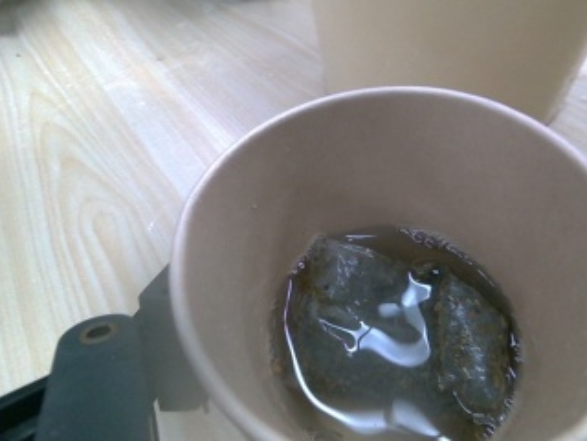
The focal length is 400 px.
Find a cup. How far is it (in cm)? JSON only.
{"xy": [501, 50], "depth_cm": 15.0}
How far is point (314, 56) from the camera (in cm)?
25.7
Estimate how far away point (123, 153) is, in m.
0.212
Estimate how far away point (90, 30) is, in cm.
30.6
